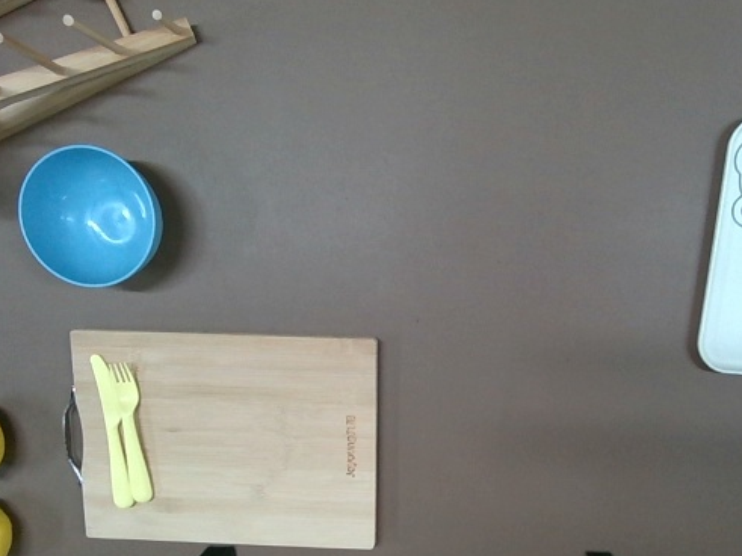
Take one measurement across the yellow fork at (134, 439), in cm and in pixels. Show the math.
True size ~ 15.4 cm
Endpoints: (121, 363), (145, 500)
Size in pixels = sqrt((145 - 121)**2 + (500 - 363)**2) = 139 px
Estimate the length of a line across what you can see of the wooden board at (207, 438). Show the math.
True size ~ 32.3 cm
Endpoints: (83, 435), (375, 444)
Size in pixels = sqrt((375 - 83)**2 + (444 - 435)**2) = 292 px
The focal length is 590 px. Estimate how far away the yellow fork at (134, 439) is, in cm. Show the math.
Depth = focal length * true size / size in pixels = 590 * 15.4 / 139 = 65.4 cm
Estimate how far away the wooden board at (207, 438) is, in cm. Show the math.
Depth = focal length * true size / size in pixels = 590 * 32.3 / 292 = 65.3 cm
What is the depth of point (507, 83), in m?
0.591
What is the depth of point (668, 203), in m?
0.609
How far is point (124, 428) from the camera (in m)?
0.632
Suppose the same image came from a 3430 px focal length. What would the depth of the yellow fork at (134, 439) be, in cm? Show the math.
Depth = focal length * true size / size in pixels = 3430 * 15.4 / 139 = 380.0 cm
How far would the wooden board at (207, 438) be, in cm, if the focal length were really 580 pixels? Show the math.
Depth = focal length * true size / size in pixels = 580 * 32.3 / 292 = 64.2 cm
